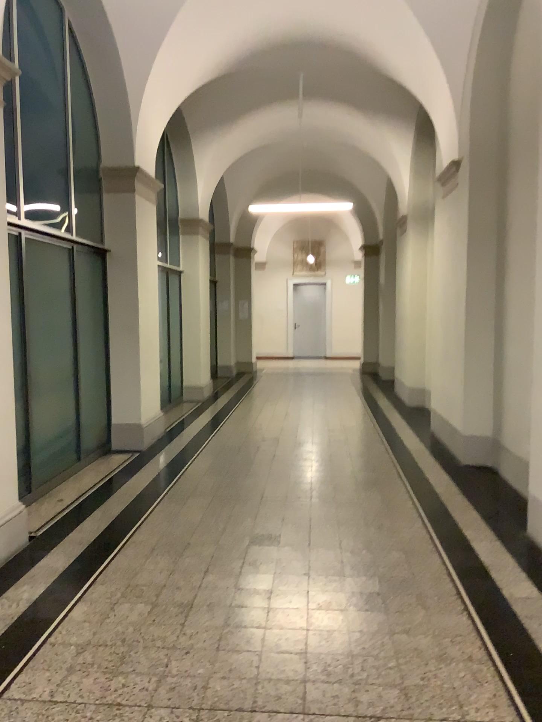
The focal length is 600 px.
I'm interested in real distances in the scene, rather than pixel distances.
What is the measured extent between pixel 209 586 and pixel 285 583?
418 mm

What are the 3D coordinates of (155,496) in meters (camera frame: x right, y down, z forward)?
(-0.93, 1.16, 4.87)

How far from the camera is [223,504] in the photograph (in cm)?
465

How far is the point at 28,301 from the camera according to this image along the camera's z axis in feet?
15.4

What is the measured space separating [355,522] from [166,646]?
6.13 ft

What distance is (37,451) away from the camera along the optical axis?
477 centimetres

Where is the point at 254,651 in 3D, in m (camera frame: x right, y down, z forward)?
(-0.07, 1.33, 2.68)

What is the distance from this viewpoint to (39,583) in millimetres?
3320

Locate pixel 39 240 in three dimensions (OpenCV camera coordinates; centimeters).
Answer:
(-188, -93, 490)

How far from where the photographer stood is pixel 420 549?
3734 millimetres

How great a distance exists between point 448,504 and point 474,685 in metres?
2.12

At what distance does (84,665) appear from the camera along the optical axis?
8.45 feet

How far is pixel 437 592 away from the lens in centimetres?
319

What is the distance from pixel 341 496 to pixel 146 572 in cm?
186

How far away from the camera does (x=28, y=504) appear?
4.17m

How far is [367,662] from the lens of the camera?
8.49 feet

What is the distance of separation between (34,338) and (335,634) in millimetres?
3262
